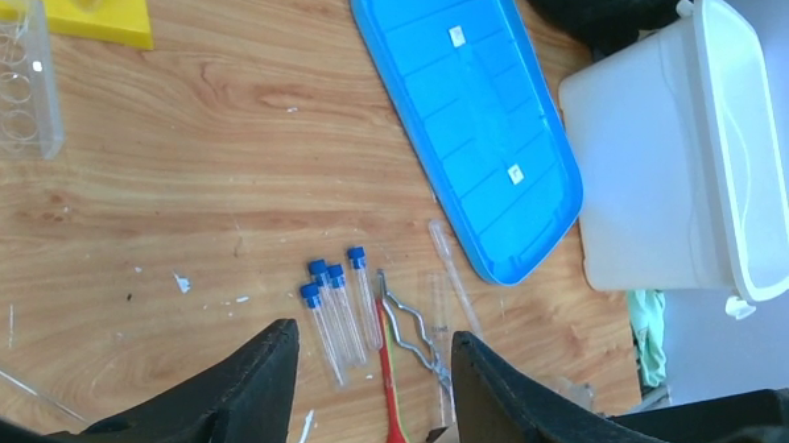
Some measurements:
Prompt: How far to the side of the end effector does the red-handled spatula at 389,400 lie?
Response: Just about 1.0 centimetres right.

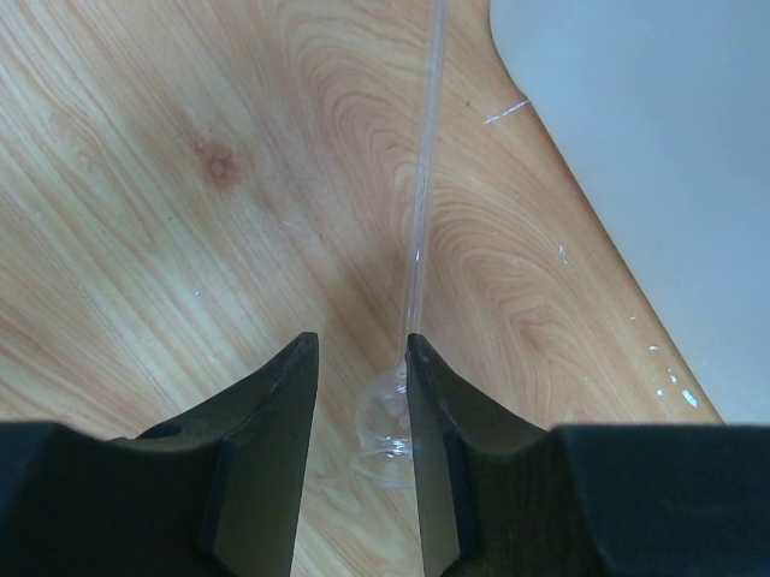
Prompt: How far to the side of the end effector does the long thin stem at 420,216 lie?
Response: Just about 2.0 centimetres right.

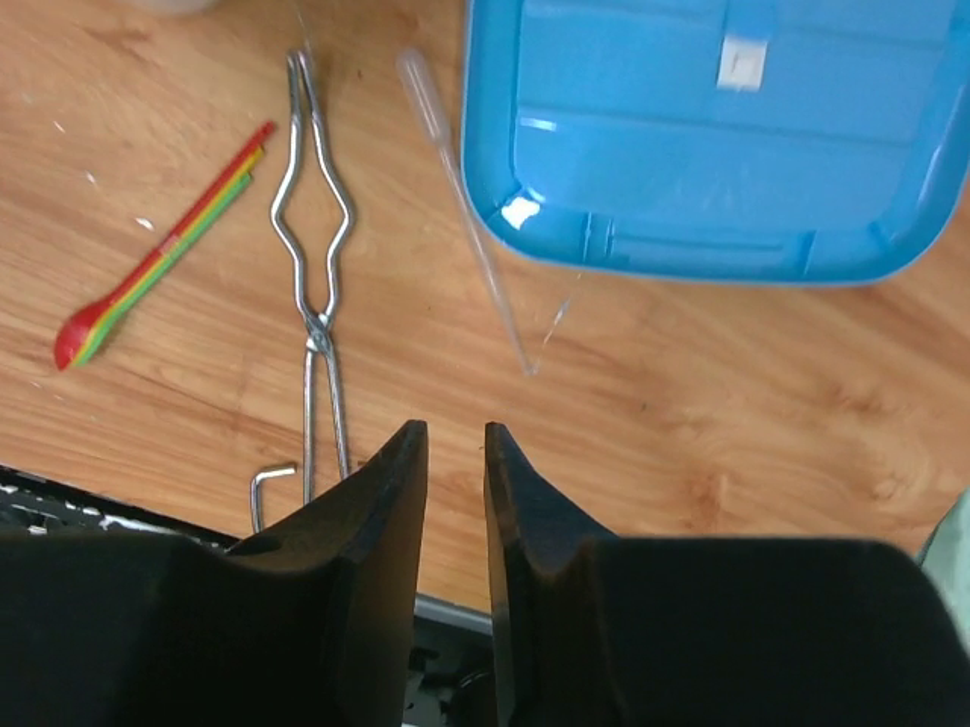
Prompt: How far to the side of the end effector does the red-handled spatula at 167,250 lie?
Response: Just about 12.9 centimetres left.

